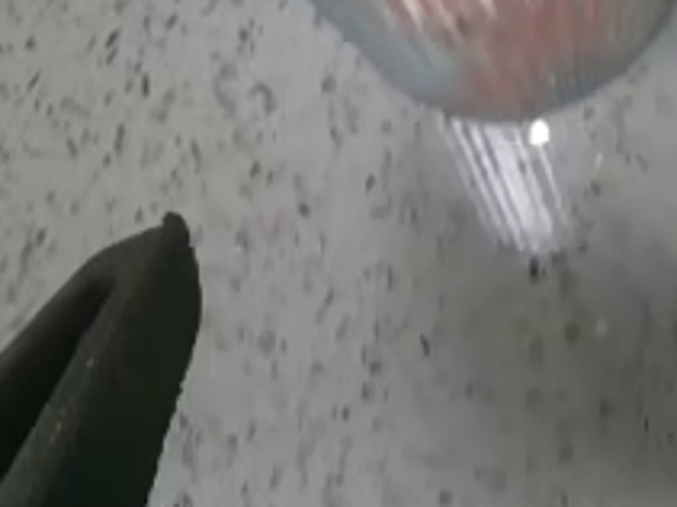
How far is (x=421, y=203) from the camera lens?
0.210 meters

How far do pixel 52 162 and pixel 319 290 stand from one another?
0.066m

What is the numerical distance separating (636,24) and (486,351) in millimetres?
67

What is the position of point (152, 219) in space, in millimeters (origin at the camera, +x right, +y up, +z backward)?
(-37, 7, -225)

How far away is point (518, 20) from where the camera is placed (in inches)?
5.90

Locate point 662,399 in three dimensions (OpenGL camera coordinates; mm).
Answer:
(62, -28, -190)

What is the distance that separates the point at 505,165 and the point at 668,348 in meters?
0.048

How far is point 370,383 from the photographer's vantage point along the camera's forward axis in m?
0.206

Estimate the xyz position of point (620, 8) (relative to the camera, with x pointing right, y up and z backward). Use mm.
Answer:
(45, 39, -164)

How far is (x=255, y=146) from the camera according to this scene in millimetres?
222

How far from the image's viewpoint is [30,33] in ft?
0.792

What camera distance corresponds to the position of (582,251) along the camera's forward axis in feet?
0.653

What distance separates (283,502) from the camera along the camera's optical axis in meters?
0.207

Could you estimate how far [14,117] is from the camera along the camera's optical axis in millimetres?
239

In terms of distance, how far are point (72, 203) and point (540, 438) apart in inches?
4.35

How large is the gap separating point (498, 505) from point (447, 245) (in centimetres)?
5.2

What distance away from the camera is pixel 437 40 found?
0.159m
